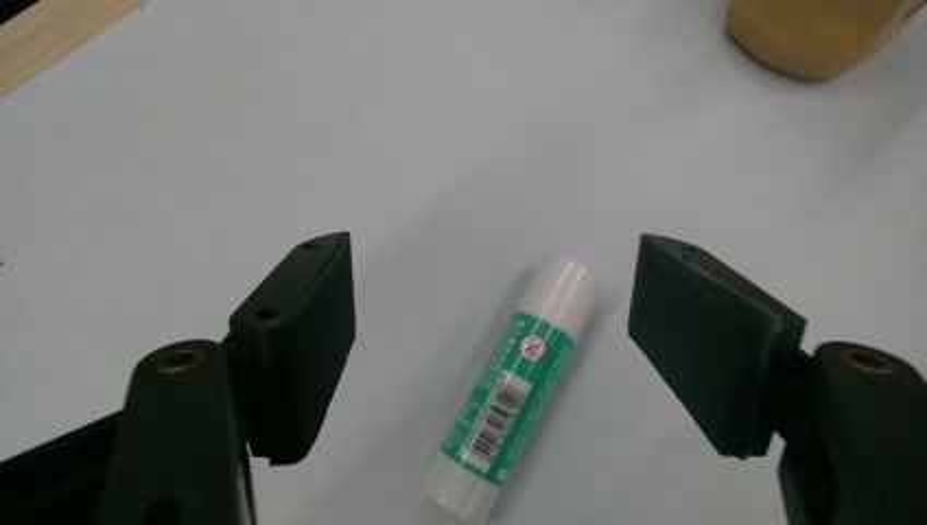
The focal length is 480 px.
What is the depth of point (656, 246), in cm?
9.9
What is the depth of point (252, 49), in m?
0.265
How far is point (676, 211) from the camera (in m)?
0.205
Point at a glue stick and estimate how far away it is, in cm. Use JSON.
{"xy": [497, 416], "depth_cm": 16.2}
